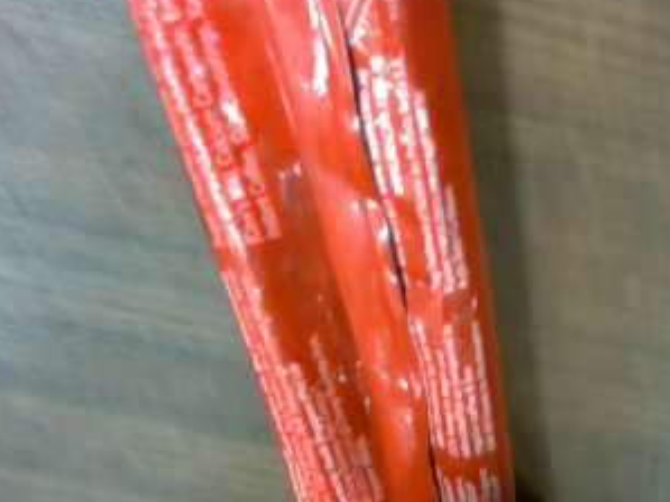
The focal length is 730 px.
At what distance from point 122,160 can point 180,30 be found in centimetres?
1.9

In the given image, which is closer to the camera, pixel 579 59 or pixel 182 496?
pixel 579 59

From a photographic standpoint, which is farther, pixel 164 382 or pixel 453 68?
pixel 164 382

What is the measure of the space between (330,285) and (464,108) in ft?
0.077

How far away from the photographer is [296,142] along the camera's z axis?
0.246ft

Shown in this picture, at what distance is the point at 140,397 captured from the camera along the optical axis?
0.098 meters

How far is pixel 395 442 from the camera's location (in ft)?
0.277

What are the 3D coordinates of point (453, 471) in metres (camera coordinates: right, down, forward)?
(0.014, 0.026, 0.083)

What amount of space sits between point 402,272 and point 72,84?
0.040 meters

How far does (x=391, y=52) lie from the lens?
0.067 metres

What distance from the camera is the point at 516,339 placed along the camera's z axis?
0.272 ft

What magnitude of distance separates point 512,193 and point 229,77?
0.030m

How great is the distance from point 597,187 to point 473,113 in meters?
0.015

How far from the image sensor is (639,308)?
0.256 ft

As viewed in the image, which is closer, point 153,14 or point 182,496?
point 153,14

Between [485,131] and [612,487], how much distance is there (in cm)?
4.9

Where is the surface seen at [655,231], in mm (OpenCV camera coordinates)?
(35, -2, 74)

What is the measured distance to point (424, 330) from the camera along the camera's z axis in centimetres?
7.7

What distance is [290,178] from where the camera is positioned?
7.6 cm

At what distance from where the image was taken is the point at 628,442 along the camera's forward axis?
0.085m

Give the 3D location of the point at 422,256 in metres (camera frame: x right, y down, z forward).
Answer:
(0.009, 0.001, 0.073)
